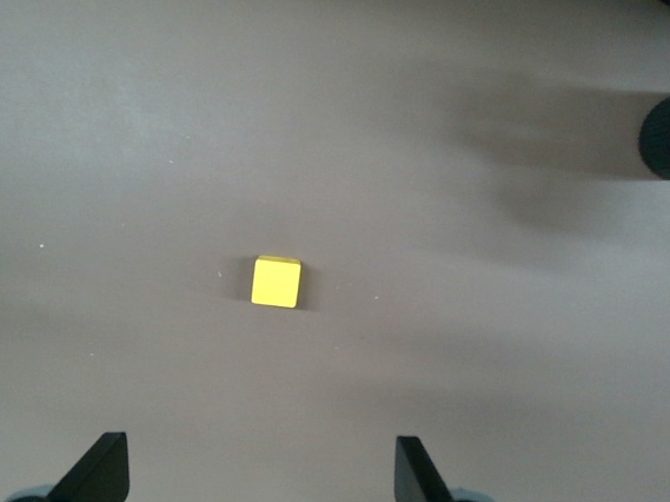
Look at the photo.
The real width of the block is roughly 0.055 metres.
